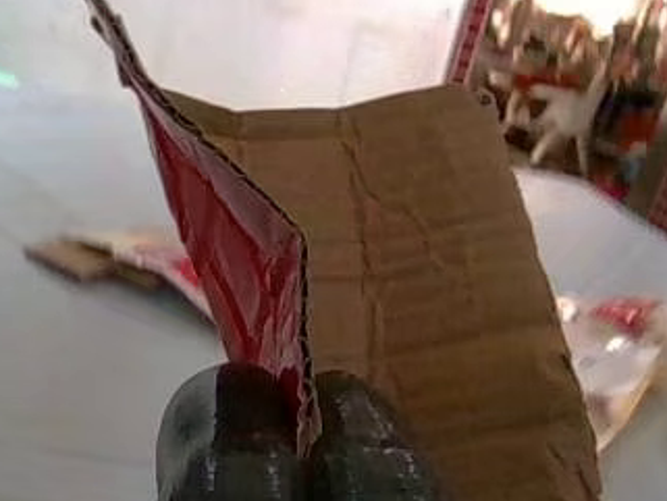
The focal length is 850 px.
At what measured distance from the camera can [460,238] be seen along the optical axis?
0.488 ft

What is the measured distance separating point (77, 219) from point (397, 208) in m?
0.42

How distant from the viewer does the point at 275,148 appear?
153mm

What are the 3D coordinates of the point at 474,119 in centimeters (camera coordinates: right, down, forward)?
(2.5, -2.3, 16.0)

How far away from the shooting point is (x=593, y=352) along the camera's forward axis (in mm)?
464

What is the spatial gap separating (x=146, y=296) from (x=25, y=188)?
0.654 ft

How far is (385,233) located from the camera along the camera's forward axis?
14.8 centimetres

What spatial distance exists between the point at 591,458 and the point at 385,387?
32mm

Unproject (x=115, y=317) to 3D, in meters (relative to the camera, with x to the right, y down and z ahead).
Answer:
(-0.106, 0.032, 0.398)

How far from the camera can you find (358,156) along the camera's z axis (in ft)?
0.51

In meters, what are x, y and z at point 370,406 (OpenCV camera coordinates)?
(0.004, 0.017, 0.092)

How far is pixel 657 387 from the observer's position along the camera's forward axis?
0.45m

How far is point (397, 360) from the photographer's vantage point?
0.14m

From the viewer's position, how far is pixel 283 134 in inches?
6.08

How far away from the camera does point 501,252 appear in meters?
0.15
